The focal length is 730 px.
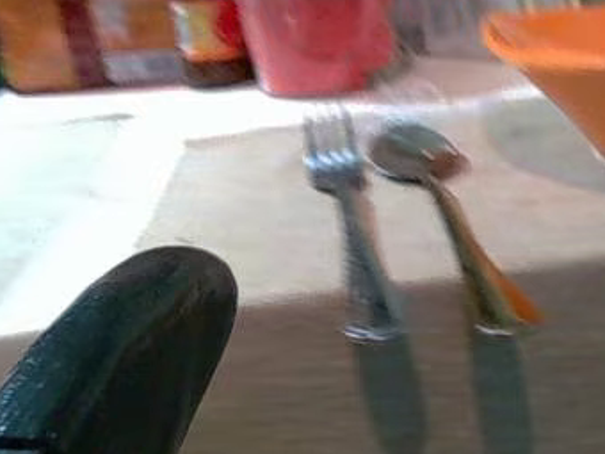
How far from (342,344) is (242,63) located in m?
0.389

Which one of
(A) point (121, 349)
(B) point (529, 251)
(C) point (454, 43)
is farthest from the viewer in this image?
(C) point (454, 43)

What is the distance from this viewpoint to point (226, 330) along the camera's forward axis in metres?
0.107

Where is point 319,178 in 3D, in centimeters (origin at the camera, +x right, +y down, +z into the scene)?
(0.8, -2.3, 34.5)

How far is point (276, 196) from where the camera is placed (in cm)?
34.3

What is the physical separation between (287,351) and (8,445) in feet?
0.632

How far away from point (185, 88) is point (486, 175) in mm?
355

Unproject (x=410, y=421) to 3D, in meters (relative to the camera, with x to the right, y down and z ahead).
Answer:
(0.041, 0.074, 0.271)

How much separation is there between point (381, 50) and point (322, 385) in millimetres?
325

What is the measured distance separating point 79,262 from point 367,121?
213 mm

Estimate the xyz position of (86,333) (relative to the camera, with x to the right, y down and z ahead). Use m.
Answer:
(-0.022, 0.011, 0.077)

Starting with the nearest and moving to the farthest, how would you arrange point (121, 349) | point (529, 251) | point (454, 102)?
point (121, 349)
point (529, 251)
point (454, 102)

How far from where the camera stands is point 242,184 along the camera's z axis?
1.208 feet

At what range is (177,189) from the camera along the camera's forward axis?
37.5 cm

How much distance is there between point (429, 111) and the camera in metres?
0.451

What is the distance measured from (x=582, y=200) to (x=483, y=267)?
0.075 metres

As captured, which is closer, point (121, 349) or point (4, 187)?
point (121, 349)

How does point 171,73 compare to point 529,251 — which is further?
point 171,73

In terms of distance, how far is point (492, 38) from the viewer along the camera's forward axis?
0.330 metres

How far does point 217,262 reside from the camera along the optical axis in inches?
4.06

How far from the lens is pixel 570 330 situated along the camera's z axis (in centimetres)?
25.3

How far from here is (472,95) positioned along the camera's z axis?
1.576 ft

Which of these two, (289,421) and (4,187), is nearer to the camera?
(289,421)
